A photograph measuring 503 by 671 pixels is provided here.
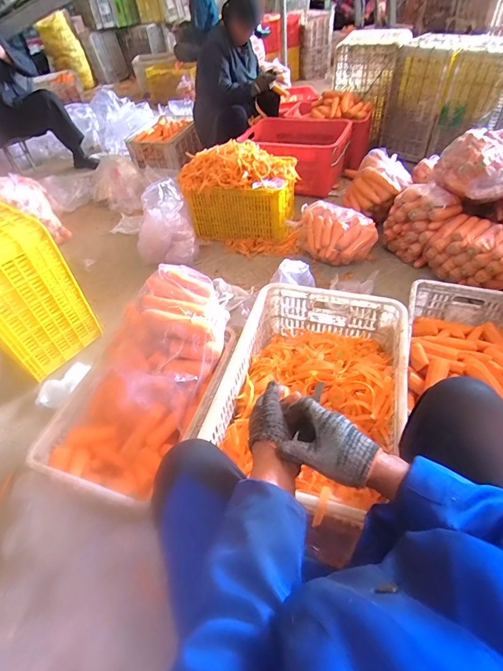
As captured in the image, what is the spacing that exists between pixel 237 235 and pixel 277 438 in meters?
1.573

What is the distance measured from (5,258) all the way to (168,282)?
0.528m

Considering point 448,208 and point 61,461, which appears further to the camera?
point 448,208

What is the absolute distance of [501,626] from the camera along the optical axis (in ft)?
0.706

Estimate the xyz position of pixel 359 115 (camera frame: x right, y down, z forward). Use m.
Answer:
(0.715, -1.457, 2.306)

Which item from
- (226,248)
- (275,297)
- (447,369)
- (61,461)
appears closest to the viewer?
(61,461)

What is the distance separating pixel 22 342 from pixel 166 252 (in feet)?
2.463

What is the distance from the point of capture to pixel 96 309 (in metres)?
1.680

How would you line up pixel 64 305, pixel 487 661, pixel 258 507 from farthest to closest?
pixel 64 305 > pixel 258 507 > pixel 487 661

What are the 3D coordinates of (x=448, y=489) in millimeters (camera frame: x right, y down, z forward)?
(230, 179, 407)

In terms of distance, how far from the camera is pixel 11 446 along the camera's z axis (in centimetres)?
116.2

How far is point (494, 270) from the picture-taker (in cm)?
131.1

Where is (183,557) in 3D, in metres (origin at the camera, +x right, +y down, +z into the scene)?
(-0.091, 0.296, 0.465)

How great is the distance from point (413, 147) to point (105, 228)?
2139 millimetres

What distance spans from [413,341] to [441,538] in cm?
78.4

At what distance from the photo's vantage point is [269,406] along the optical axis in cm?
49.5

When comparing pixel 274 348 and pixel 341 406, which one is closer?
pixel 341 406

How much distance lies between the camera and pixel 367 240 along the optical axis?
1565 mm

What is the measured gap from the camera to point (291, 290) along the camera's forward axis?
1.080 metres

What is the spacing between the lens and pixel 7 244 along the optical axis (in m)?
1.028

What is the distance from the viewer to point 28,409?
1263 mm

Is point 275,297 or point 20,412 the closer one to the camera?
point 275,297

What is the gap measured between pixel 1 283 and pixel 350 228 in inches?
52.87
